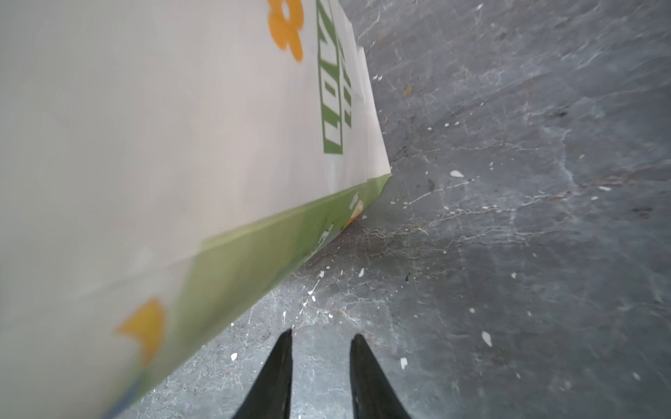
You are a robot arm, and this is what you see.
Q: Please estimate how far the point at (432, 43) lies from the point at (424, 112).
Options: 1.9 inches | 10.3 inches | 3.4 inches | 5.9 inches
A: 3.4 inches
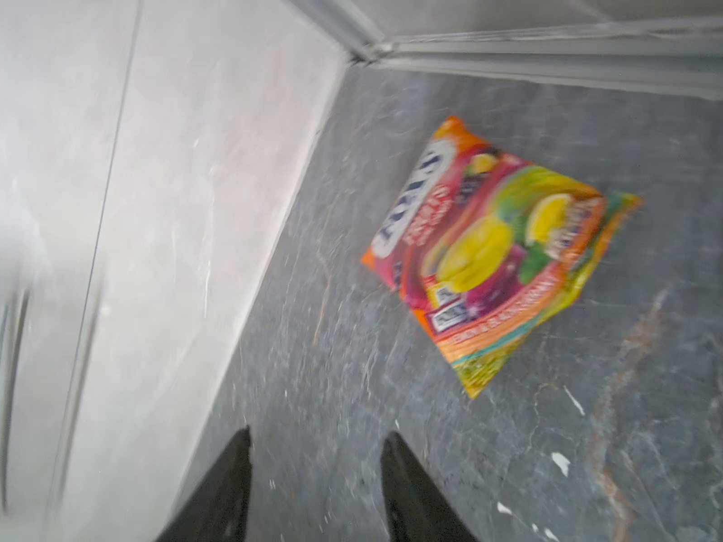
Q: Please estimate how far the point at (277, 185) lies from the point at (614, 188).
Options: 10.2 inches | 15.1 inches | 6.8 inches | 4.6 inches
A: 15.1 inches
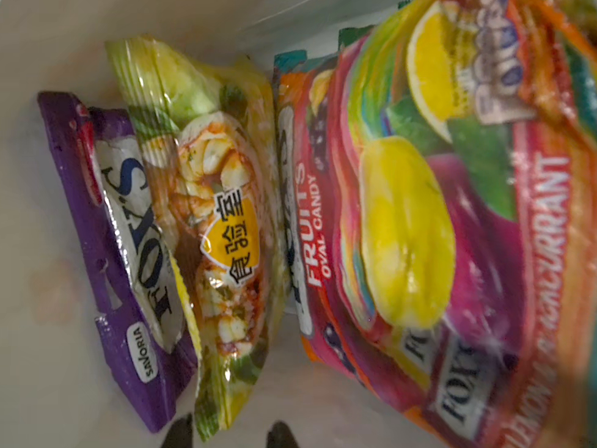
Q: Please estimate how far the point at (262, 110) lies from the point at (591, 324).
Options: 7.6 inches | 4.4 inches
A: 4.4 inches
